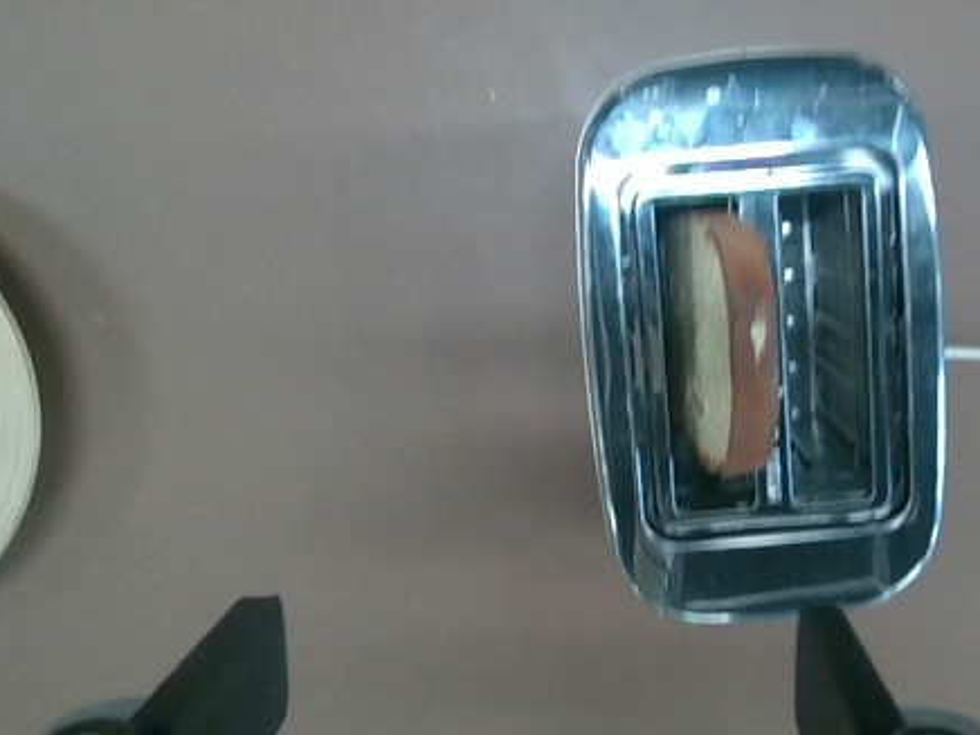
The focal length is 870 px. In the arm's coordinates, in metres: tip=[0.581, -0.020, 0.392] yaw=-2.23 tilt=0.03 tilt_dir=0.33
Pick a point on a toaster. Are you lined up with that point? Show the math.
Toaster: at (763, 124)
Going straight down, the gripper lands at: (589, 391)
Gap right in the image ~ 0.073 m
Gap up in the image ~ 0.115 m
Image right, in the arm's axes = (cos(yaw), sin(yaw)) = (cos(-2.23), sin(-2.23)) = (-0.612, -0.790)
Image up, in the arm's axes = (-sin(yaw), cos(yaw)) = (0.790, -0.612)
Move = gap right * image right + gap up * image up = 0.073 * (-0.612, -0.790) + 0.115 * (0.790, -0.612) = (0.046, -0.128) m
New position = tip + move = (0.581, -0.020) + (0.046, -0.128) = (0.627, -0.148) m
Distance to move = sqrt(0.046**2 + (-0.128)**2) = 0.136 m
Lined up (within 0.02 m)? 0.136 >= 0.02, so no
